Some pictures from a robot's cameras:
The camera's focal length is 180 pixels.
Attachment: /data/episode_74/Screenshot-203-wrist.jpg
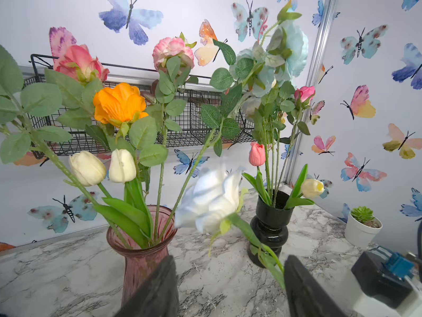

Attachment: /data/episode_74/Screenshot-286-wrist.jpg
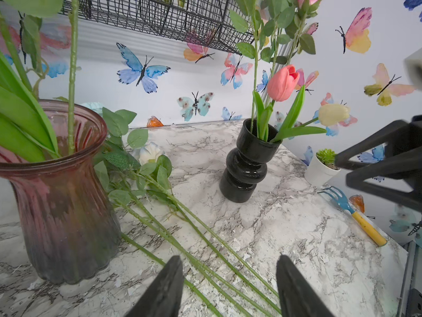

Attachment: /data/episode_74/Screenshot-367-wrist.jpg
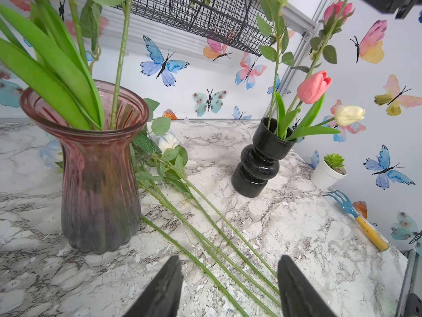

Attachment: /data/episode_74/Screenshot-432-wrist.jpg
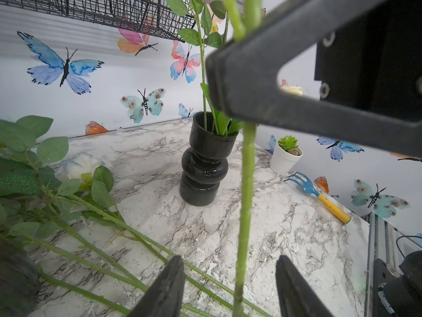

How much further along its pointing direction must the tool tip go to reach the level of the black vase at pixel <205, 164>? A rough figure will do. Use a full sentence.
For the fingertips to be even with the black vase at pixel <205, 164>, the arm must advance 26 cm.

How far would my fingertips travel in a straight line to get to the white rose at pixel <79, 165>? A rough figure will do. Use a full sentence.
The gap from the gripper tips to the white rose at pixel <79, 165> is around 36 cm.

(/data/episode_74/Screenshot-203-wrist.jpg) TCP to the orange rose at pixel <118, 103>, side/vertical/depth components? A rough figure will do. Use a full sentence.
Your fingertips get to the orange rose at pixel <118, 103> if you move the hand 16 cm to the left, 4 cm up and 21 cm forward.

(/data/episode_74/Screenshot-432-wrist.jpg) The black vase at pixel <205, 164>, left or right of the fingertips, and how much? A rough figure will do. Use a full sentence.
Laterally, the black vase at pixel <205, 164> lies away from the gripper tips by 4 cm to the left.

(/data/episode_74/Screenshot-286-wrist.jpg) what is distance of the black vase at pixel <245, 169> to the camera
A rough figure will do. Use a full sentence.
The z-distance from the camera to the black vase at pixel <245, 169> is 40 cm.

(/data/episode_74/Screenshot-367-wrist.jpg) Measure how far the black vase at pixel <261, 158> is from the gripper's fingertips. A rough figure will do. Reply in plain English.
Straight-line range from the fingertips to the black vase at pixel <261, 158>: 34 cm.

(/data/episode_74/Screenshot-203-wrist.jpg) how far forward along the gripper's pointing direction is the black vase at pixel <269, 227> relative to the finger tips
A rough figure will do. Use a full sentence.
The remaining forward travel before the fingers are even with the black vase at pixel <269, 227> is 27 cm.

